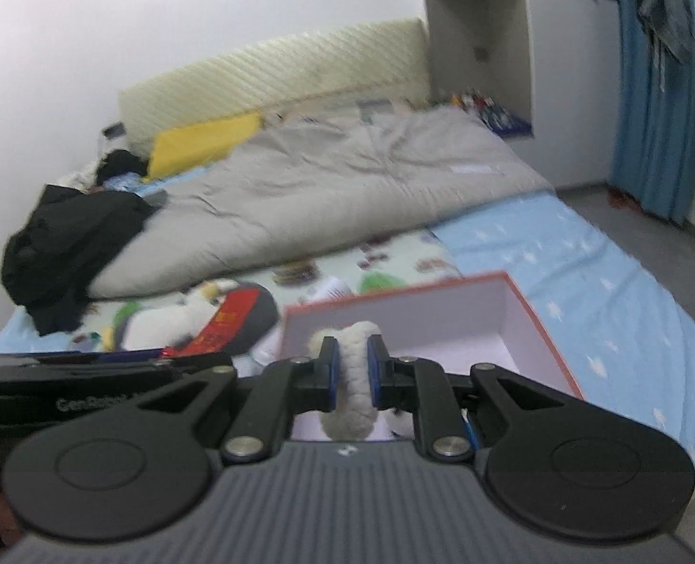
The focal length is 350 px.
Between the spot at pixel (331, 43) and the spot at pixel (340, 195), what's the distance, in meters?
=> 1.357 meters
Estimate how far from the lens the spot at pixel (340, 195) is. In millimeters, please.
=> 762 millimeters
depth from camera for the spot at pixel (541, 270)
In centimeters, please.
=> 59.9 centimeters
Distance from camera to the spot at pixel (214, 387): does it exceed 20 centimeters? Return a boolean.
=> false
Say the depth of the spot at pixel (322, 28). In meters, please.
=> 1.582 meters
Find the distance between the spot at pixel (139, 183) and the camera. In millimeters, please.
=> 1547 millimeters
